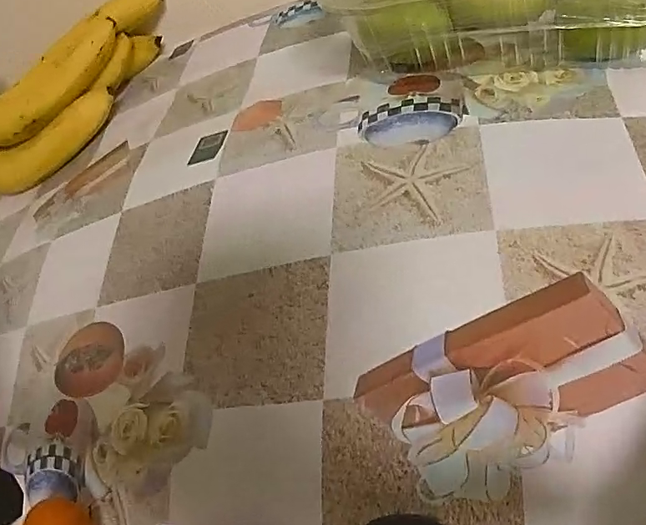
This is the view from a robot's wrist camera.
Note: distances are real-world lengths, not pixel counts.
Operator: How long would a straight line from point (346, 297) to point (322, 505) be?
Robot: Roughly 7.9cm in a straight line.
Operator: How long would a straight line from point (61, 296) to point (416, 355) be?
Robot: Roughly 21.5cm in a straight line.
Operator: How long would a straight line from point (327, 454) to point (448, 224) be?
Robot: Roughly 9.9cm in a straight line.
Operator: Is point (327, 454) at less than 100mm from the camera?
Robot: No.
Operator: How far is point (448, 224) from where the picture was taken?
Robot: 19.8cm or so.
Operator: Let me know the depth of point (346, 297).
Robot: I'd estimate 19.7cm.
